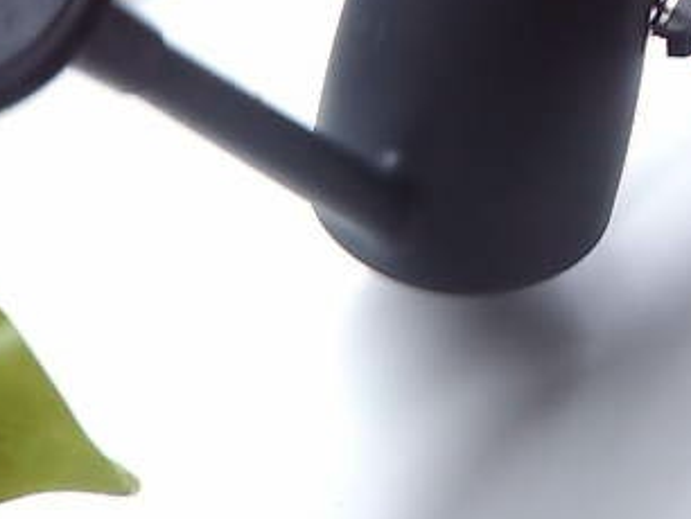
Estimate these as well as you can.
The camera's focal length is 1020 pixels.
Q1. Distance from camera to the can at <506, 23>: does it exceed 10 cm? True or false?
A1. true

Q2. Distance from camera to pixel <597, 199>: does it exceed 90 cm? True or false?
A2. false

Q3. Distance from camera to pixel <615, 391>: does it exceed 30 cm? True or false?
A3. true

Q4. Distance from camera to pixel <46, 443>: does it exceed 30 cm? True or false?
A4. false

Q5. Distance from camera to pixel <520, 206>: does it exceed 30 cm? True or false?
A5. true

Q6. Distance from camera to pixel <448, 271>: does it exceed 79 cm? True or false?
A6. false

